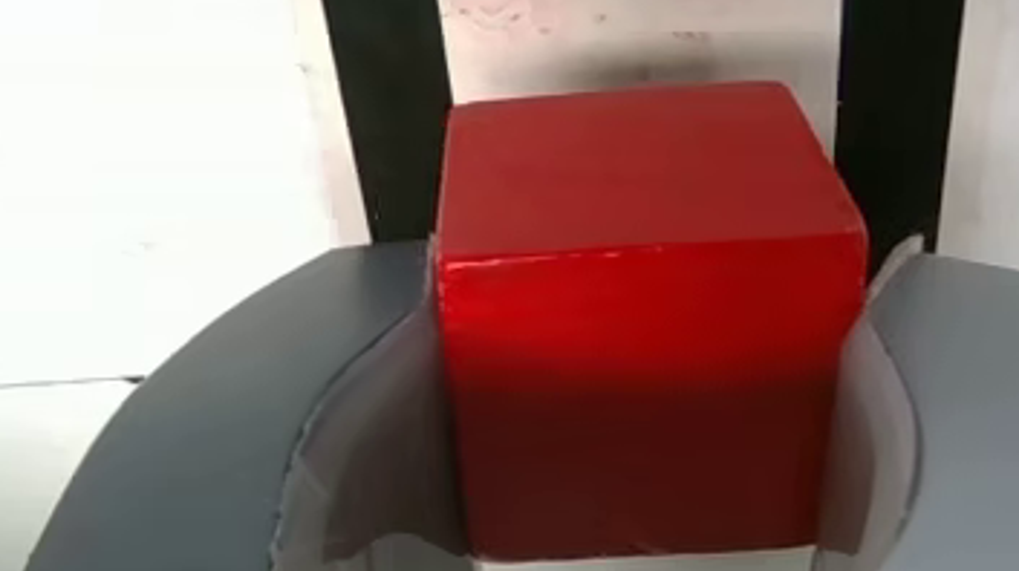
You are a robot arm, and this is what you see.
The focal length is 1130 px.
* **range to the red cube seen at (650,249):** 4 inches.
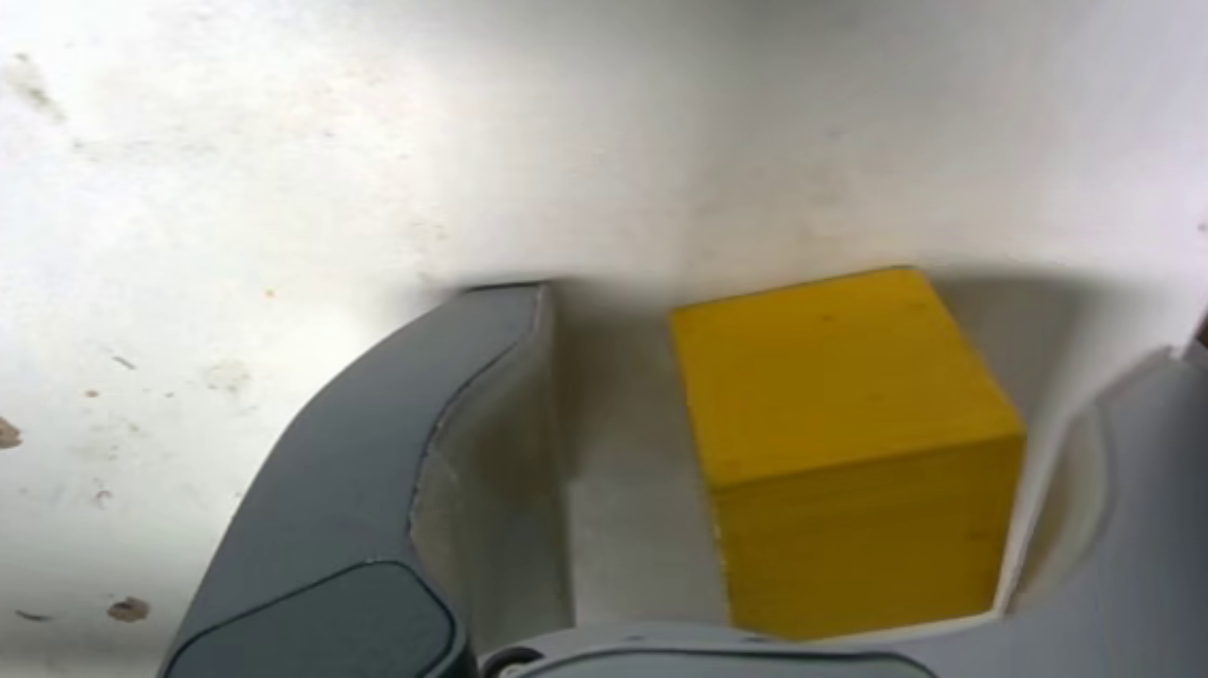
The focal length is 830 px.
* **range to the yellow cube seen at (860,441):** 4 inches.
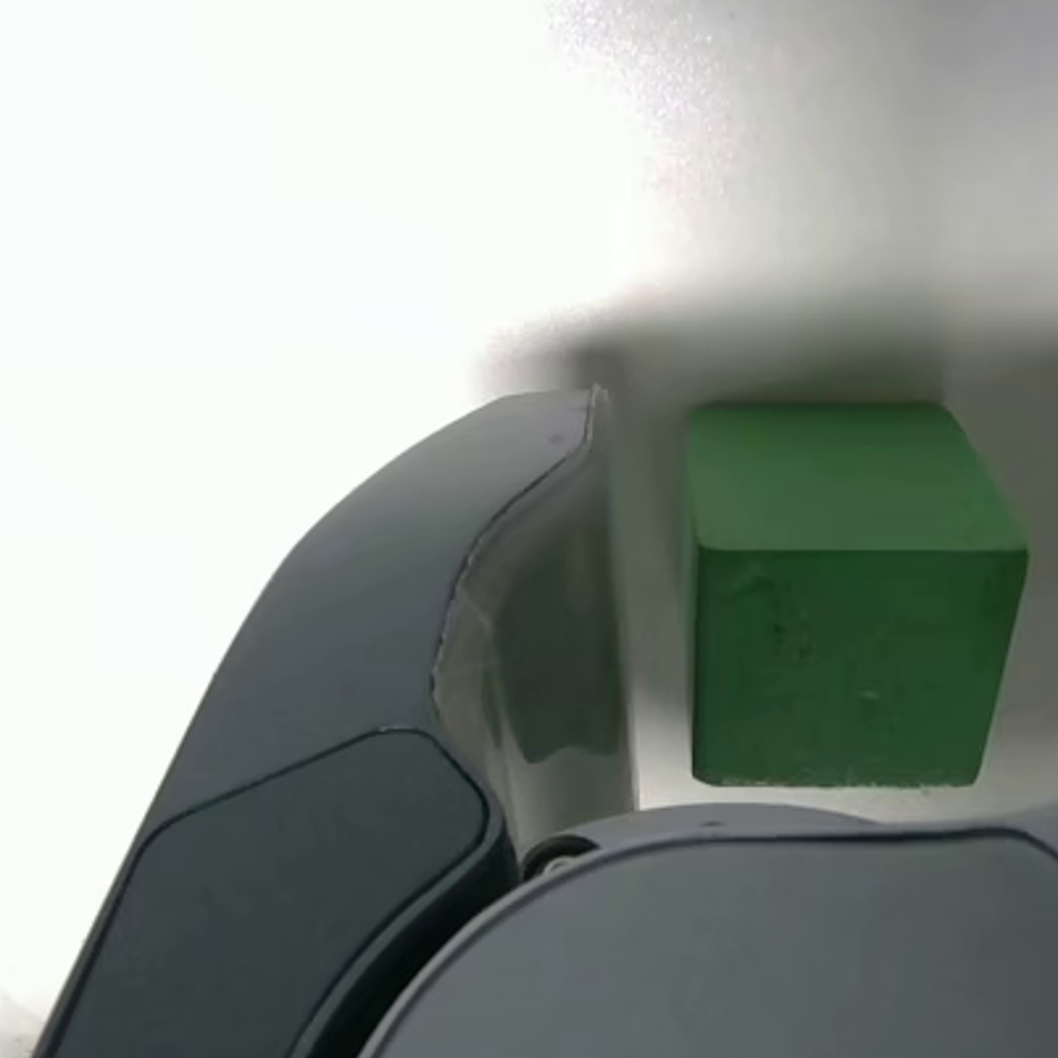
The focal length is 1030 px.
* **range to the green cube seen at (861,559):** 5 inches.
